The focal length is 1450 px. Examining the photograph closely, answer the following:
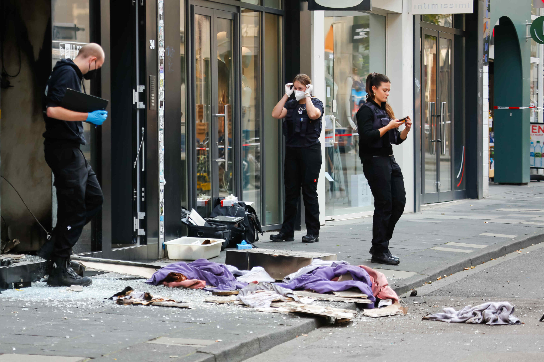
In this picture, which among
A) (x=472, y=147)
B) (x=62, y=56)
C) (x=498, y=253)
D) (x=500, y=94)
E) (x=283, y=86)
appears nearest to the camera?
(x=62, y=56)

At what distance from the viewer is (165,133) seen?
1594 cm

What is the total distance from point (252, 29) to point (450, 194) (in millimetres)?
10991

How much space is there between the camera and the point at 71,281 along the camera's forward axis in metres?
12.0

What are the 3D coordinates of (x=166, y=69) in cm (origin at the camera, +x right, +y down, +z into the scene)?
(-115, -122, 1587)

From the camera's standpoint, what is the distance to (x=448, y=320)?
10.5 m

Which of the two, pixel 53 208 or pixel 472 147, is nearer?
pixel 53 208

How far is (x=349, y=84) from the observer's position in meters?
24.2

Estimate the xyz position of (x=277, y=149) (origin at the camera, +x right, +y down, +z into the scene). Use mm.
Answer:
(80, -448, 20672)

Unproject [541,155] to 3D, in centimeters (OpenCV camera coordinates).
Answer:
(716, -69, 3862)

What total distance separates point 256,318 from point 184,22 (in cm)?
801

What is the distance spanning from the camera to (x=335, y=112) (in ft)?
76.4

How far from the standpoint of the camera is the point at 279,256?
1308cm

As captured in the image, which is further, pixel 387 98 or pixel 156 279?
pixel 387 98

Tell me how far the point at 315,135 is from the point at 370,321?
766cm

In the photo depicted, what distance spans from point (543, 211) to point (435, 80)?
13.5ft

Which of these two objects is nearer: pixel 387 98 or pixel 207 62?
pixel 207 62

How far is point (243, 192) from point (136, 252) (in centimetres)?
460

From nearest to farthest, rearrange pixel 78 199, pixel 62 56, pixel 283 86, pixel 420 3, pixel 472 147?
1. pixel 78 199
2. pixel 62 56
3. pixel 283 86
4. pixel 420 3
5. pixel 472 147

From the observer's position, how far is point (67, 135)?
11680 millimetres

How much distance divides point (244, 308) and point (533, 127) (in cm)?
2912

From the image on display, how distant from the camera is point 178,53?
53.2 ft

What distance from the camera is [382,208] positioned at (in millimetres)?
15070
